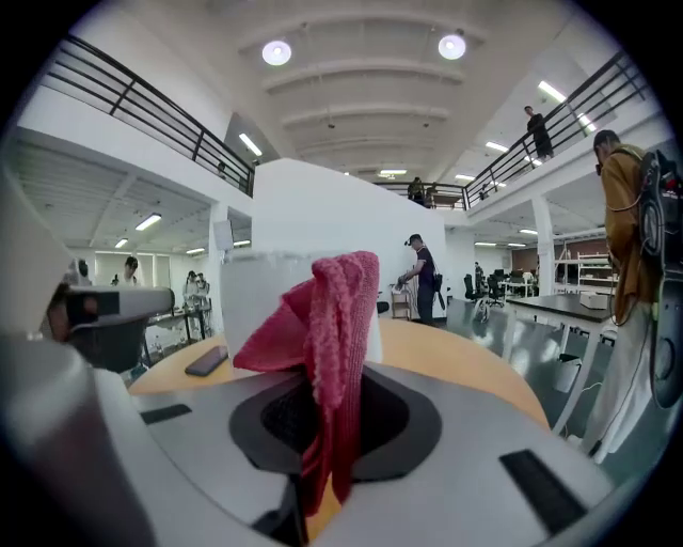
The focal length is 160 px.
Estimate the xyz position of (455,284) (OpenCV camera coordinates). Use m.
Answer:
(3.715, 0.246, 4.527)

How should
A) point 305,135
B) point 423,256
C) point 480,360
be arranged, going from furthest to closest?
point 305,135 → point 423,256 → point 480,360

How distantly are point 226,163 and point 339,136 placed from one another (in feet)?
10.760

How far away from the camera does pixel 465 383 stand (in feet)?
0.802

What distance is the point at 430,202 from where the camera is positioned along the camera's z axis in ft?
13.413

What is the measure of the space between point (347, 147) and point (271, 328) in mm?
5878

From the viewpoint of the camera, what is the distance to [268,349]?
96 mm

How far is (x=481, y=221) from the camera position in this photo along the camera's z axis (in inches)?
129.58

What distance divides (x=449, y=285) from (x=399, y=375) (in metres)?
5.666

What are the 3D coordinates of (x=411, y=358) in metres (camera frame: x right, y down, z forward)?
(0.200, 0.227, 0.400)

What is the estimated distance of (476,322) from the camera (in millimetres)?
2767

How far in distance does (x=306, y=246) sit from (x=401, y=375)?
9.266 ft

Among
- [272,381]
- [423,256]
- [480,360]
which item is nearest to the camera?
[272,381]

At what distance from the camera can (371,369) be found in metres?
0.085

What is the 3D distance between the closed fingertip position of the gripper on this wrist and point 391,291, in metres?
2.853

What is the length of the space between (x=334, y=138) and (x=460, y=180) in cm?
447.3

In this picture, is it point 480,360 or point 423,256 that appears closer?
point 480,360

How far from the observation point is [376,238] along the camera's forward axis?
9.076 feet

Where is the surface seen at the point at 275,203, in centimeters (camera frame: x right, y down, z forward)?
(-119.7, -138.6, 277.2)

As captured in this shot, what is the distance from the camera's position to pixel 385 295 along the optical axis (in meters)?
2.798

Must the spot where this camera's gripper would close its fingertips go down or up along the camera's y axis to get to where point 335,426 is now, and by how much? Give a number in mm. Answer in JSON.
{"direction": "down", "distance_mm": 28}

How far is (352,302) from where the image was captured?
88 millimetres

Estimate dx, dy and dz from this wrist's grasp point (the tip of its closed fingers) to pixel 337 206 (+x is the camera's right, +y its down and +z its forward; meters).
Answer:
(-0.022, -1.311, 2.640)

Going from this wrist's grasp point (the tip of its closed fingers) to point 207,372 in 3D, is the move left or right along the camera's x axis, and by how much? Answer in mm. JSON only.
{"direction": "left", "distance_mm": 330}

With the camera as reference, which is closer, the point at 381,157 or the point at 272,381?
the point at 272,381

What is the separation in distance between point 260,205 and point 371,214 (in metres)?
2.120
